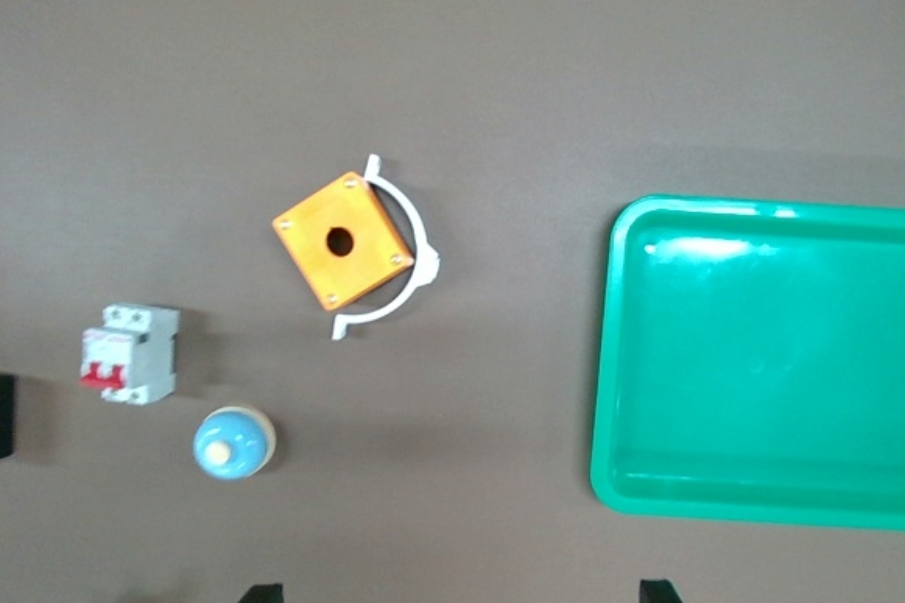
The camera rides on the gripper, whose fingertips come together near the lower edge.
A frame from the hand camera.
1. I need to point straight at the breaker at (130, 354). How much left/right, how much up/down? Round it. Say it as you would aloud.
Left: eleven inches, up: two inches
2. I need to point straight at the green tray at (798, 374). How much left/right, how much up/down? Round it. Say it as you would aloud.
Right: ten inches, up: one inch
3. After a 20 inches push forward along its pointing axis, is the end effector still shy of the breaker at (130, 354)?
No
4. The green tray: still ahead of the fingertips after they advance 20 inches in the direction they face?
No
